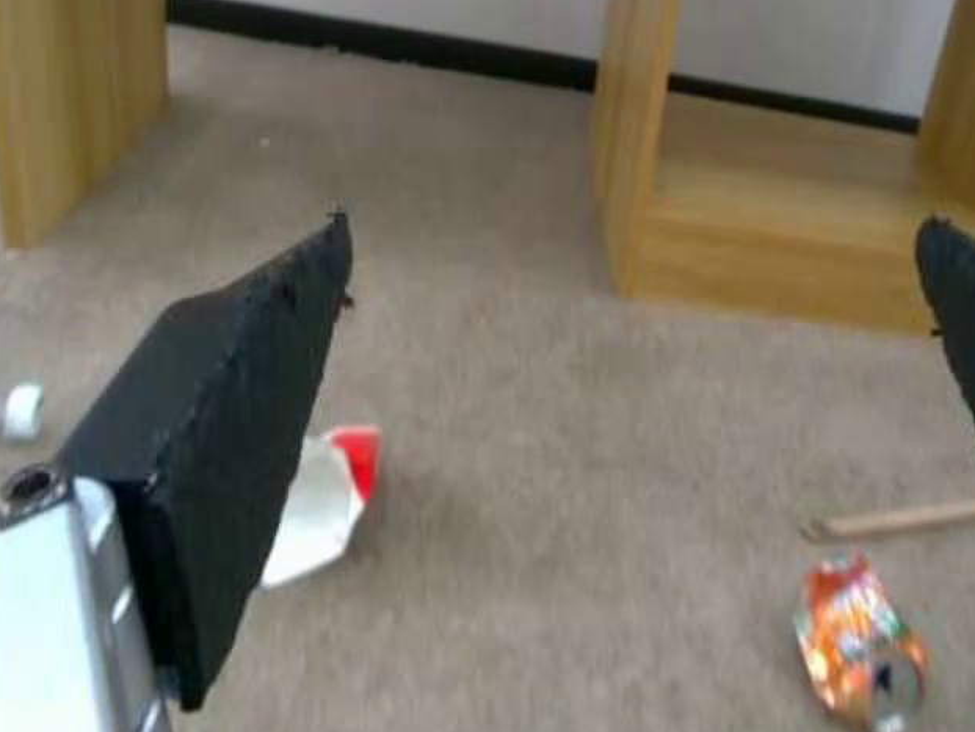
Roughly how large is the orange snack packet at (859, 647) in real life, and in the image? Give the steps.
True span ≈ 8.0 cm
Opposite edges: (809, 682), (903, 619)
Span in pixels = √((903 − 809)² + (682 − 619)²) = 113 px
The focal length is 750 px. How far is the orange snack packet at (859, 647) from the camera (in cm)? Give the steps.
Distance = focal length × true span / span in pixels = 750 × 8.0 / 113 = 53.1 cm
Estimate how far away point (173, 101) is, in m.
1.094
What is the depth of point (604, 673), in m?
0.536
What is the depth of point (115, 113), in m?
0.947
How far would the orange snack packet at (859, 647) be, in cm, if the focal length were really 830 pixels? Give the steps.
Distance = focal length × true span / span in pixels = 830 × 8.0 / 113 = 58.8 cm
